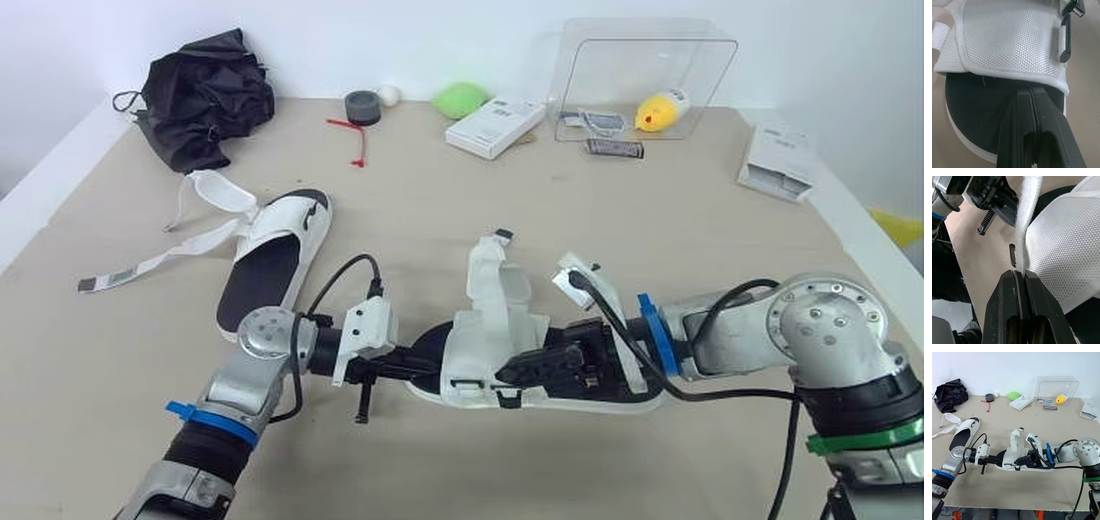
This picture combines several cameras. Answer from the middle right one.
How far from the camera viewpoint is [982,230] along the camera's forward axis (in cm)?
19.9

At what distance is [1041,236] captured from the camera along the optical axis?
5.05 inches

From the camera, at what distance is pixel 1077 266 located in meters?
0.095

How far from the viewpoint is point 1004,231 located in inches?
9.19

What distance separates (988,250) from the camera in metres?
0.247

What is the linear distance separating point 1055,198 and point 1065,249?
78mm

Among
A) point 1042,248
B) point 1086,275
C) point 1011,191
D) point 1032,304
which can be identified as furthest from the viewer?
point 1011,191

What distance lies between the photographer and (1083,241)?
10.1cm

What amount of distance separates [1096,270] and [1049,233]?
50 mm

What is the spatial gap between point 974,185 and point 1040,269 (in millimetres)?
124

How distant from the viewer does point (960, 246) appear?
12.33 inches

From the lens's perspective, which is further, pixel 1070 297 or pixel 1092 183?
pixel 1092 183

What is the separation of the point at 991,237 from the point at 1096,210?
0.178m

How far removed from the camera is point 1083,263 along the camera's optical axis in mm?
94

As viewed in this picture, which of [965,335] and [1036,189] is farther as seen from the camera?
[965,335]

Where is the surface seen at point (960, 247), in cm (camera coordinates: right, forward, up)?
(-13.2, 31.5, 3.0)

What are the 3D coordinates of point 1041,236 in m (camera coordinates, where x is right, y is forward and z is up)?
(0.023, 0.128, 0.022)

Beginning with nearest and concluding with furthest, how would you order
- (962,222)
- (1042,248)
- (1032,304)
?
(1032,304) < (1042,248) < (962,222)

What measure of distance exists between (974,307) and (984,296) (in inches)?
1.32

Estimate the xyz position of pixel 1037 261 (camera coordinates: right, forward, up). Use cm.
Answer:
(1.8, 11.6, -0.2)

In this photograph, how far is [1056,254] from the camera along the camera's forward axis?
0.354 ft

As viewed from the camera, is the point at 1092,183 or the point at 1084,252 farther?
the point at 1092,183
